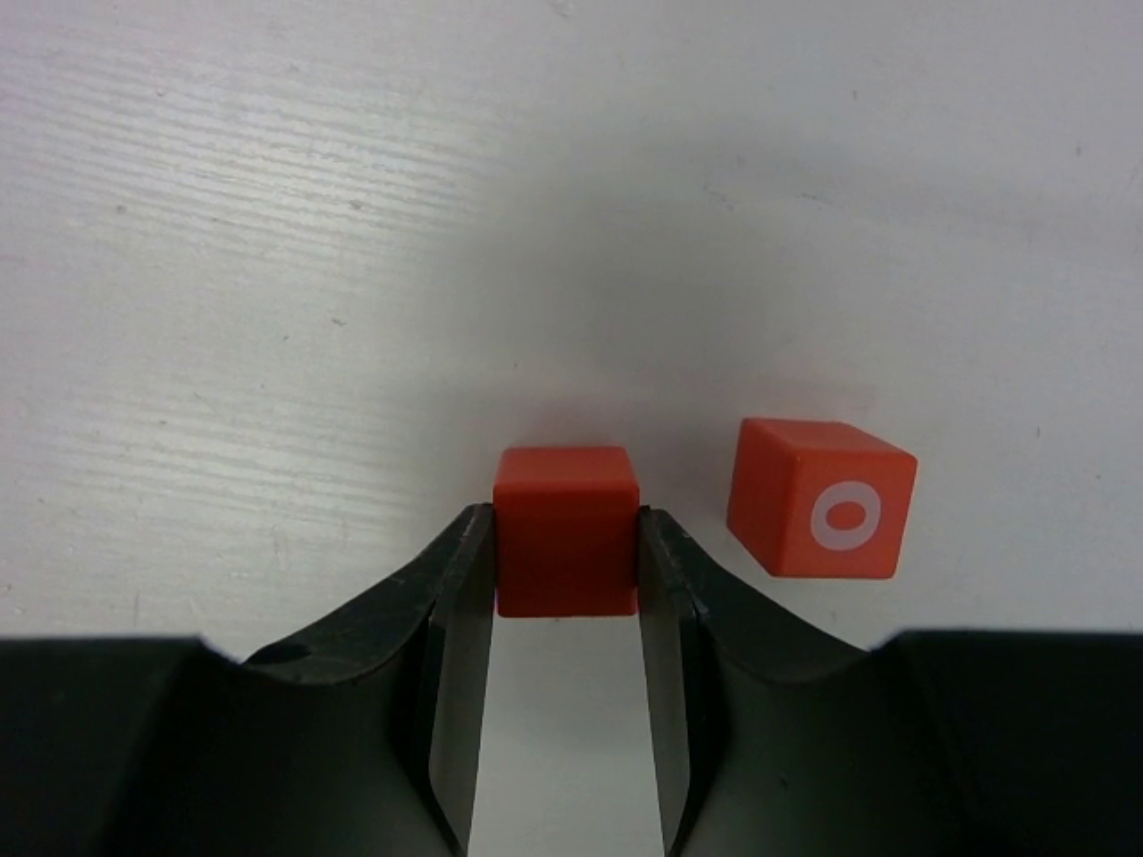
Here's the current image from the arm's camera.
Where along the depth axis is the lettered red cube at [824, 491], counting from the camera?

Its depth is about 14.7 cm.

Please work out how wide the lettered red cube at [824, 491] is.

Roughly 3.9 cm.

